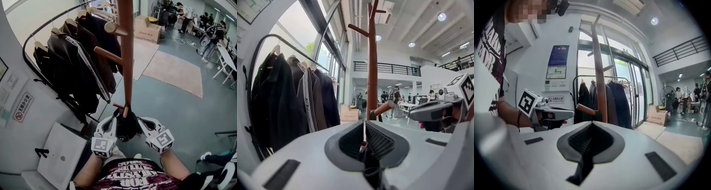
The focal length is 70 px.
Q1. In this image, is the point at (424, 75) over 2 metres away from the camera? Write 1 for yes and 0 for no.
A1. 1

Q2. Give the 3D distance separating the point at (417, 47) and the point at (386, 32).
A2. roughly 3.70 metres

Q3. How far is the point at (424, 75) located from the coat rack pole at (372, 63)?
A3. roughly 6.99 metres

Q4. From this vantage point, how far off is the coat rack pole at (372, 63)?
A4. roughly 0.19 metres

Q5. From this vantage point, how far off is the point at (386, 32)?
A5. roughly 3.34 metres

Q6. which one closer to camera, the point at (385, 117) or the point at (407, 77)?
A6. the point at (385, 117)

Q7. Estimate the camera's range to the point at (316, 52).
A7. roughly 1.08 metres

